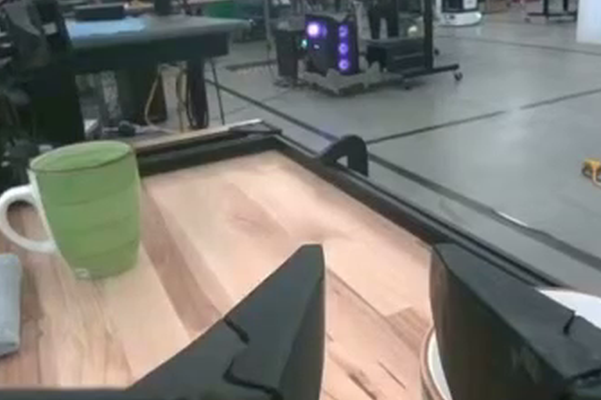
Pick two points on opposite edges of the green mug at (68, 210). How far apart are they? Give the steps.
True size: about 10.4 cm
Endpoints: (68, 146), (68, 264)
Apparent size = 264 - 146 = 118 px
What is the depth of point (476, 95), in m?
4.570
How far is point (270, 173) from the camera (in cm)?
74.6
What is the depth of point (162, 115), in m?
3.738
